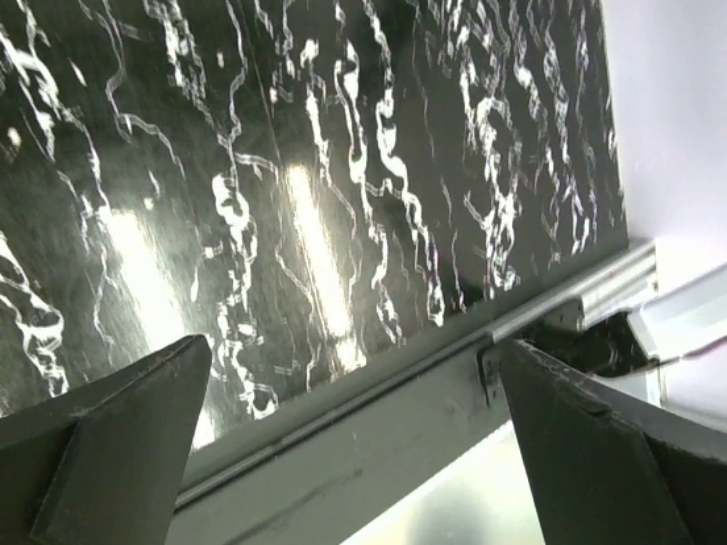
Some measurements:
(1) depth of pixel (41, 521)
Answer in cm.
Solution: 7.1 centimetres.
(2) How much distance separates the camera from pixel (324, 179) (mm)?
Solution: 459 millimetres.
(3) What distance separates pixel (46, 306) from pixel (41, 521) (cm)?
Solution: 32.1 centimetres.
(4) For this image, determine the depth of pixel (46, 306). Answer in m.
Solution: 0.344 metres.
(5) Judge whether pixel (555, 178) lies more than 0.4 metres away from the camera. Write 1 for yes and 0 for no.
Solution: 1
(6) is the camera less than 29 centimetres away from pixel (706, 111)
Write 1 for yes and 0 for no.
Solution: 0
